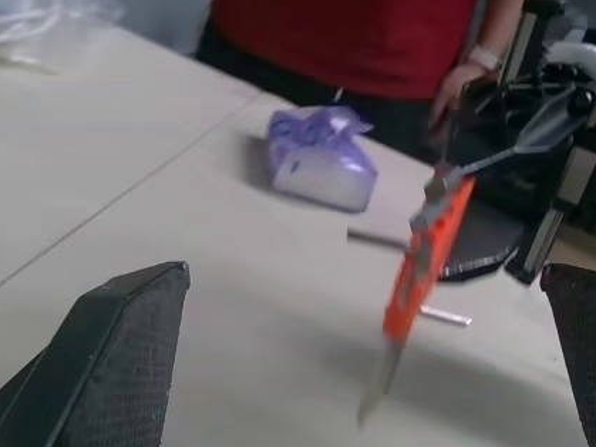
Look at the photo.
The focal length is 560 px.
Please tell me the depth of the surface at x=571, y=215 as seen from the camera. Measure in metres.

~0.190 m

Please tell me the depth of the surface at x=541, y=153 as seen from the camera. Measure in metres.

~0.163 m

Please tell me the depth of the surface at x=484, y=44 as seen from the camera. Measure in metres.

~0.803 m

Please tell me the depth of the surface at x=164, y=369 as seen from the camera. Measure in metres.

~0.088 m

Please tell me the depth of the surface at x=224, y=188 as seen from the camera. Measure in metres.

~0.471 m

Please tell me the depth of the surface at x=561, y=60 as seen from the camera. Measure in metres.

~0.192 m

